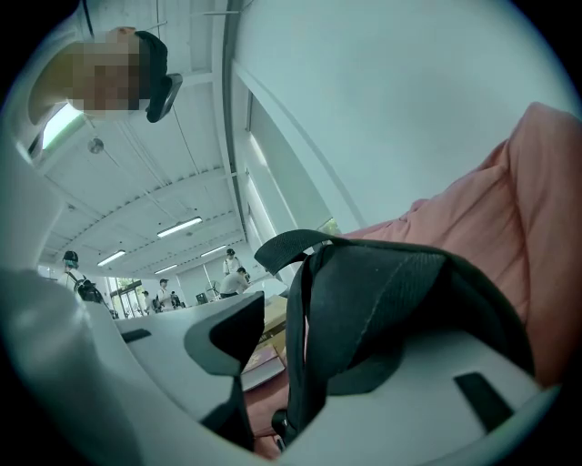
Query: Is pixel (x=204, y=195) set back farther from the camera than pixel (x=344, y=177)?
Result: yes
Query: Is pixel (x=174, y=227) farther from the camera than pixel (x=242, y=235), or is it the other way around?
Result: pixel (x=242, y=235)
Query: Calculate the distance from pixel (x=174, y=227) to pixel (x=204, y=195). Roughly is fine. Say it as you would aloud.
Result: four feet
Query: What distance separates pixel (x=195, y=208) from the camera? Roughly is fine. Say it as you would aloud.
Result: ten feet
